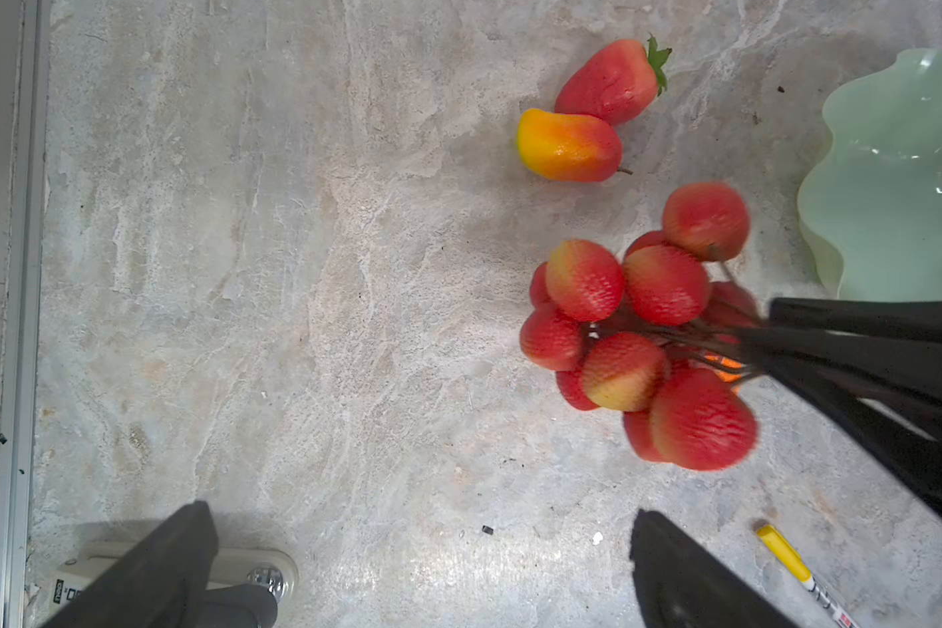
* **wrist cam up-down from the tool axis to the marker located at x=769, y=535:** Down: 9.4 inches
* **the marker located at x=769, y=535 sideways correction:** Right: 10.3 inches
* **approach-axis distance from fingertips to the marker located at x=769, y=535:** 5.9 inches
